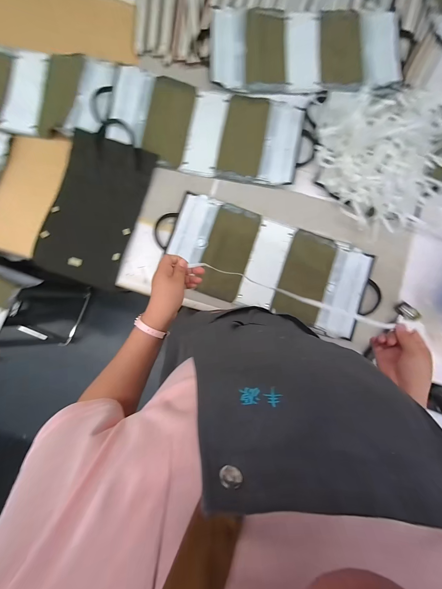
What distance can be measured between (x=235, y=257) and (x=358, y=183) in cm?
34.8

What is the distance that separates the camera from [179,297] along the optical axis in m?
0.37

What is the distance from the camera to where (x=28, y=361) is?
1473mm

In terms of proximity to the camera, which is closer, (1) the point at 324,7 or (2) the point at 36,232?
(2) the point at 36,232

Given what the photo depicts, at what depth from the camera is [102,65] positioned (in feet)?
2.07

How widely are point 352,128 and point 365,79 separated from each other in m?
0.28

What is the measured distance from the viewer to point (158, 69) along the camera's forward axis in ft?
2.11

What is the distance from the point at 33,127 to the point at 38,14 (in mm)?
459

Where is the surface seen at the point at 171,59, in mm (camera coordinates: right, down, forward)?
(-139, -663, 652)

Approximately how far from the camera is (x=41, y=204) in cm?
61.4

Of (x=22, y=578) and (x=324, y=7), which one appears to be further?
(x=324, y=7)

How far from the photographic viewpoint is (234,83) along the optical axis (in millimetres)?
643

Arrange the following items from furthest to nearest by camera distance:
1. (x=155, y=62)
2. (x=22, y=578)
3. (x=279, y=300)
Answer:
(x=155, y=62), (x=279, y=300), (x=22, y=578)

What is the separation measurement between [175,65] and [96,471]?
0.92 metres

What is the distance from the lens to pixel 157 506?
13.5cm

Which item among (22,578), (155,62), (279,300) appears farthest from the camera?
(155,62)

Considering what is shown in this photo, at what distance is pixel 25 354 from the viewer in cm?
144.9

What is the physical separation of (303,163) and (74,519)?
0.76m

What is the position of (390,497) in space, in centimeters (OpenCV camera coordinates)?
(11.1, 13.4, 14.4)

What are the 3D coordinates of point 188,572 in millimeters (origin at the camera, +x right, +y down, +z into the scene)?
(-17, 144, 111)

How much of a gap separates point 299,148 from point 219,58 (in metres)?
0.34

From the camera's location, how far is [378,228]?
57.9cm

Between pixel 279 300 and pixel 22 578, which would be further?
pixel 279 300
